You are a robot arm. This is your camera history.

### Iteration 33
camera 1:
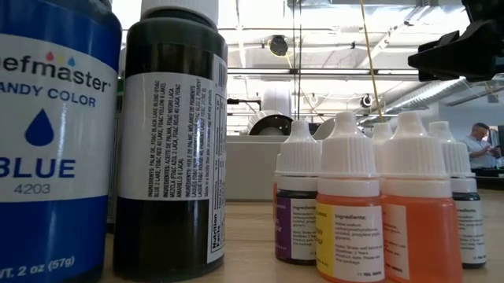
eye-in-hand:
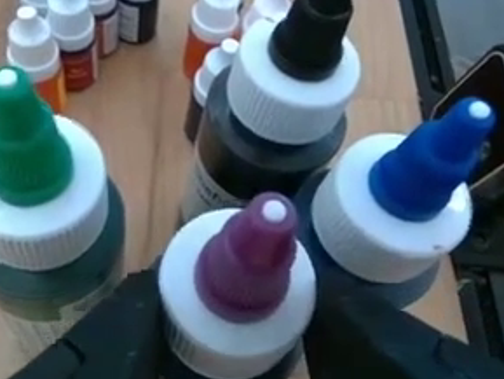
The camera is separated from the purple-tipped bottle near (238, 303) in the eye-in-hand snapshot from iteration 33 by 8.7 centimeters.
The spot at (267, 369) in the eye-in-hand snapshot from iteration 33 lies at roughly 9.8 centimeters from the camera.

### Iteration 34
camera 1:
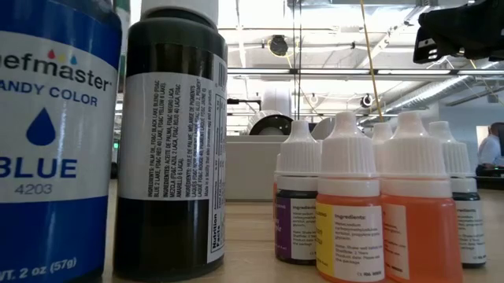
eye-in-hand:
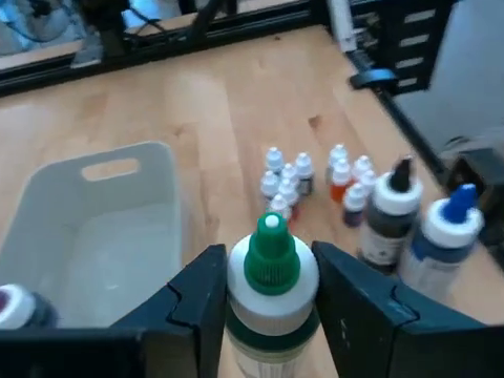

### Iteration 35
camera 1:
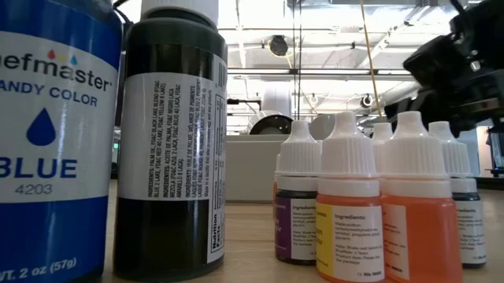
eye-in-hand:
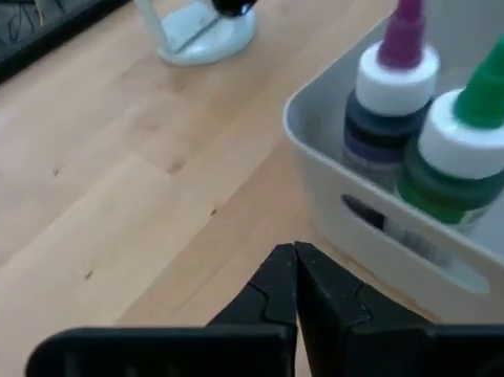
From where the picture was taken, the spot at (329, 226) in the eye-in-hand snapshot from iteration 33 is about 11.5 centimeters away.
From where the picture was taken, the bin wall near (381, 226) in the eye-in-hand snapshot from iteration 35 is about 16.0 centimeters away.
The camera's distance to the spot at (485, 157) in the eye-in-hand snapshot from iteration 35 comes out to 10.1 centimeters.
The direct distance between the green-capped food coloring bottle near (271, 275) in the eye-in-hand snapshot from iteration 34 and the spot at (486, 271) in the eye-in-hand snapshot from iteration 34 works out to 26.8 centimeters.
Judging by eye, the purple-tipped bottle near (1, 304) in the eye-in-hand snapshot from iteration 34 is 19.0 centimeters from the camera.
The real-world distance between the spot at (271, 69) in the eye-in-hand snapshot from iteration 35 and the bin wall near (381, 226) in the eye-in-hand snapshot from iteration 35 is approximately 19.0 centimeters.
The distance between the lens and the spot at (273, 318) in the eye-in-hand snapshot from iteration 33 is 9.1 centimeters.
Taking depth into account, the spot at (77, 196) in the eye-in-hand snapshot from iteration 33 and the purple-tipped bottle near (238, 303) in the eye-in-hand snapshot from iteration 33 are 3.3 centimeters apart.
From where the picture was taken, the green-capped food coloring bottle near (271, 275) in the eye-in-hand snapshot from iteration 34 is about 8.4 centimeters away.
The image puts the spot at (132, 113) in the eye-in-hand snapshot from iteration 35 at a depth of 29.4 centimeters.
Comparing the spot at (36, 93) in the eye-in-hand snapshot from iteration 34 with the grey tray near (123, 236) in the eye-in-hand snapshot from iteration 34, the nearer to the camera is the grey tray near (123, 236) in the eye-in-hand snapshot from iteration 34.
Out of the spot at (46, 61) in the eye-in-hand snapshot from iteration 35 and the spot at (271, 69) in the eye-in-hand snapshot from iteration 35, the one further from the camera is the spot at (46, 61) in the eye-in-hand snapshot from iteration 35.
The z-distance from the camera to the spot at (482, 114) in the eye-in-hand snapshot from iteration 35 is 9.9 centimeters.
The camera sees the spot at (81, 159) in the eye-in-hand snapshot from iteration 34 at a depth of 31.6 centimeters.
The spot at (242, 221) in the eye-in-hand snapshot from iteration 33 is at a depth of 7.9 centimeters.
